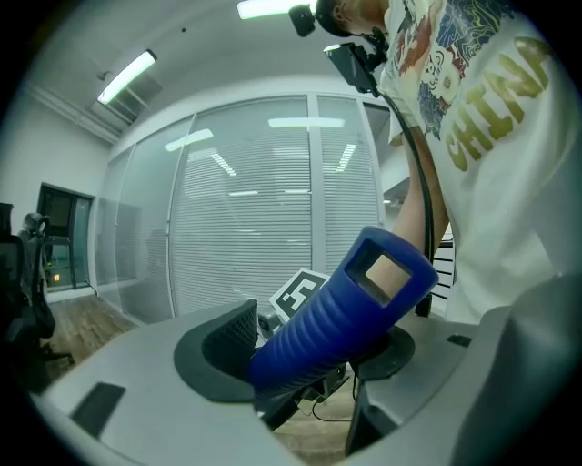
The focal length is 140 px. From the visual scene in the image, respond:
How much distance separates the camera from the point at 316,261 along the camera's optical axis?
884 millimetres

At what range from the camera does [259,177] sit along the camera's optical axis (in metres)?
0.953

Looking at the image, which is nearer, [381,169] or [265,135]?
[265,135]

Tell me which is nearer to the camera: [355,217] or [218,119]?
[355,217]

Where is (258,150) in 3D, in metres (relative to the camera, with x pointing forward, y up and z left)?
(0.970, 0.641, 0.293)

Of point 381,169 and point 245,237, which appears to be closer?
point 245,237

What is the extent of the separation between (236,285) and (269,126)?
128.8cm

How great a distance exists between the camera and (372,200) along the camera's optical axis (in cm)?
91.1

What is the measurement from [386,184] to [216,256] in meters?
3.523

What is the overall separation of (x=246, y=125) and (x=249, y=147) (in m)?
0.274

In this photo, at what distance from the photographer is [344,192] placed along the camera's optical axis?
92.2 cm

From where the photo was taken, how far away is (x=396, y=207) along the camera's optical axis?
13.332 ft

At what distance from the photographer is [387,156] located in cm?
255.2

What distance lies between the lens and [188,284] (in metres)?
0.917

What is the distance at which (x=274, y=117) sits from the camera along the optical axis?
990 millimetres

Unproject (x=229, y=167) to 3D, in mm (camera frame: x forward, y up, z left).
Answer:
(969, 508, 525)

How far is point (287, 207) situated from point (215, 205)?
22.19 inches
